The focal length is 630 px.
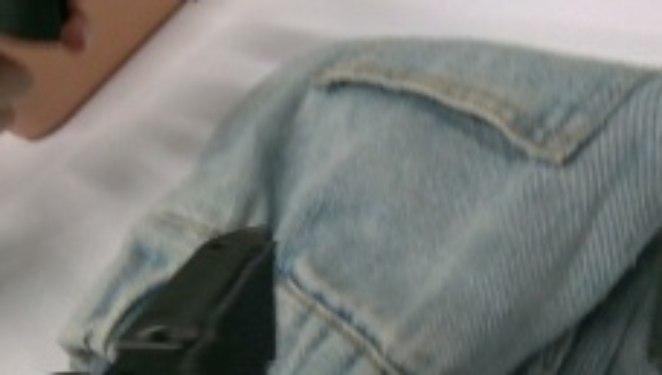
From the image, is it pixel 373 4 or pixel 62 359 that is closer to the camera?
pixel 62 359

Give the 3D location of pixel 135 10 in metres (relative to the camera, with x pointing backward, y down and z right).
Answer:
(-0.450, -0.119, -0.130)

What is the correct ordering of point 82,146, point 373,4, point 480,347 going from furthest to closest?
1. point 82,146
2. point 373,4
3. point 480,347

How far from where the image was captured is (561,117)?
16.6 centimetres

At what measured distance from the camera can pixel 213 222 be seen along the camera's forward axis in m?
0.202

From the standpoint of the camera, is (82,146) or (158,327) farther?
(82,146)

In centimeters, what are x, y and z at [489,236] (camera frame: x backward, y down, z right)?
(-15.2, 1.2, 3.9)

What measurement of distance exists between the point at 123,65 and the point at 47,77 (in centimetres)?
5.0

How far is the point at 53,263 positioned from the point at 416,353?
0.862 feet

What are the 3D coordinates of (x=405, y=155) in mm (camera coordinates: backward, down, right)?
(-179, -9, 22)

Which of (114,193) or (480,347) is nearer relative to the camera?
(480,347)

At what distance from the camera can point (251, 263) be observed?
0.093 metres

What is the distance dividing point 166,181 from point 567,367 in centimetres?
23.7

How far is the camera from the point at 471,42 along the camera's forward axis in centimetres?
20.2

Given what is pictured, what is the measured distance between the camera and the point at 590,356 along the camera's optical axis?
0.508ft

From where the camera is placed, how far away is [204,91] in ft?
1.234

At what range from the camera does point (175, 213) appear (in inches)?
8.44

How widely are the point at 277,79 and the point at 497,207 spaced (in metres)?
0.109

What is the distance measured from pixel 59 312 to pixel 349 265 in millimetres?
206

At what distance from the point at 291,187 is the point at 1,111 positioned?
166 mm

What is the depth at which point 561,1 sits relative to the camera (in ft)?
0.880

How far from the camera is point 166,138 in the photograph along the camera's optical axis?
36.4cm

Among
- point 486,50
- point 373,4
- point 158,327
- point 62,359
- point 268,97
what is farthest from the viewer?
point 373,4
